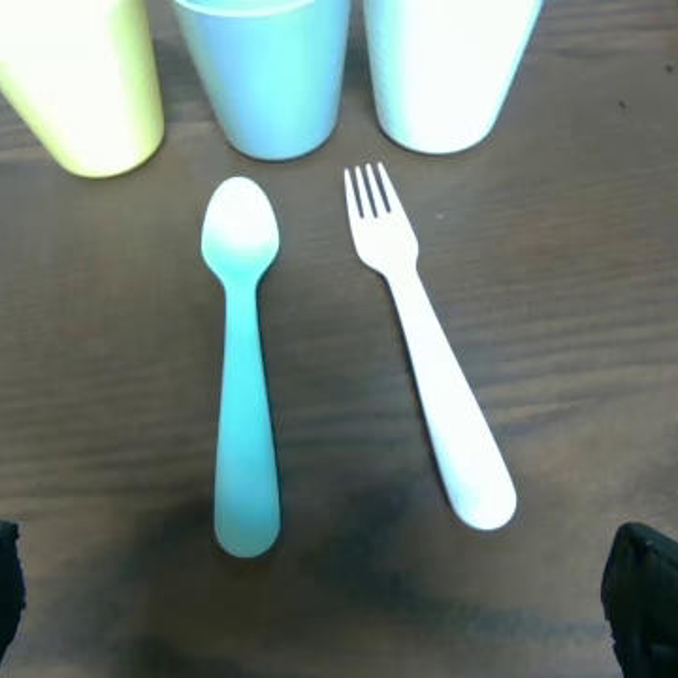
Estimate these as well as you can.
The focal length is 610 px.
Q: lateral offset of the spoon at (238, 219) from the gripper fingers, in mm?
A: left: 28
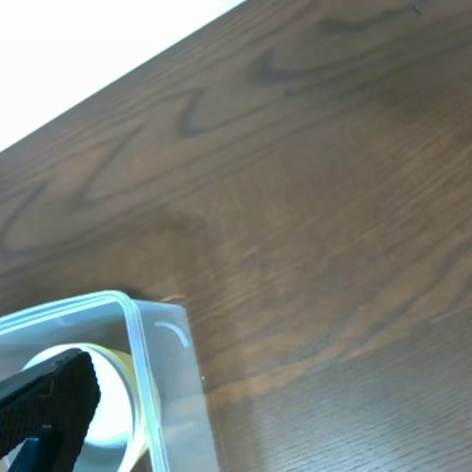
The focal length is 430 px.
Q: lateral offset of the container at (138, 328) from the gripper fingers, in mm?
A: left: 107
